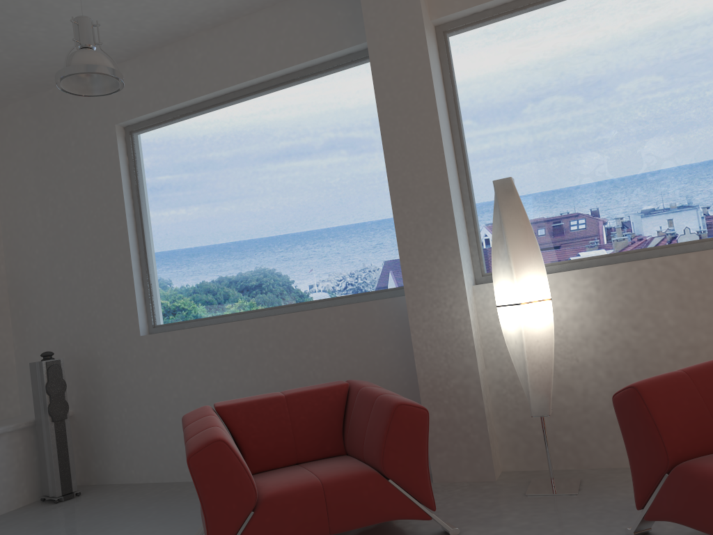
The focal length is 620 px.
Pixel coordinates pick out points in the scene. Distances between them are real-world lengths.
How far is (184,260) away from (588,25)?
136 inches

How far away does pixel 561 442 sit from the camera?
3.80m

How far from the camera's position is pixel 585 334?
3.75 metres

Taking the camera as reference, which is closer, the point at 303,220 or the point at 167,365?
the point at 303,220

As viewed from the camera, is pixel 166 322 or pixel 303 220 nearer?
pixel 303 220

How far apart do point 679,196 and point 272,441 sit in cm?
277

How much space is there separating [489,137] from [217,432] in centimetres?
257

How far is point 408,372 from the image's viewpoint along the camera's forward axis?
4195 millimetres

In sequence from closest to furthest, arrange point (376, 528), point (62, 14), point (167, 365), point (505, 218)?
1. point (376, 528)
2. point (505, 218)
3. point (62, 14)
4. point (167, 365)

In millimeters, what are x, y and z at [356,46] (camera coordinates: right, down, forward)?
(-2, -1569, 4384)

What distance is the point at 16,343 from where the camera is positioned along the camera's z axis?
5.68 meters

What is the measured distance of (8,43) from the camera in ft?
15.2

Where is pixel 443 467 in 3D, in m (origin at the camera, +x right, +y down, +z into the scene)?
(0.55, 1.26, 3.89)

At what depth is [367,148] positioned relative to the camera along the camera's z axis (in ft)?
14.6

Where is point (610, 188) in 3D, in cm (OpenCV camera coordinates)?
(157, -49, 382)

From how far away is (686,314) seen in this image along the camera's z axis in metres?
3.54

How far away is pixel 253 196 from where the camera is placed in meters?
4.84

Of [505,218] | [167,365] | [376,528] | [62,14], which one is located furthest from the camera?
[167,365]

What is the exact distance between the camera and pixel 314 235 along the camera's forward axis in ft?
15.2

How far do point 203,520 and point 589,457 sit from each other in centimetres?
227

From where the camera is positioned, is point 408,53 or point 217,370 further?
point 217,370

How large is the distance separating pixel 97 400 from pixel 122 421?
32cm

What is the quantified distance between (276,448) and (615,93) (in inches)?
116
